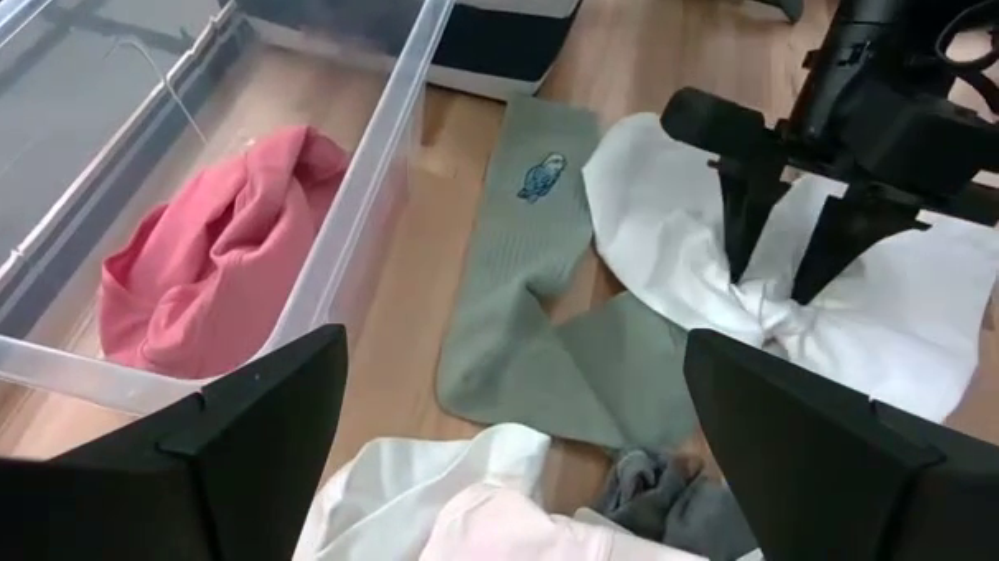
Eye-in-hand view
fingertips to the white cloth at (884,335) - 32.4 centimeters
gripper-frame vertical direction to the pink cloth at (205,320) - down
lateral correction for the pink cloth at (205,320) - left 14.6 centimeters
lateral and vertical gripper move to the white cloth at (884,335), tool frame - right 24.0 centimeters and down 9.5 centimeters
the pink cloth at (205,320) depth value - 26.5 centimeters
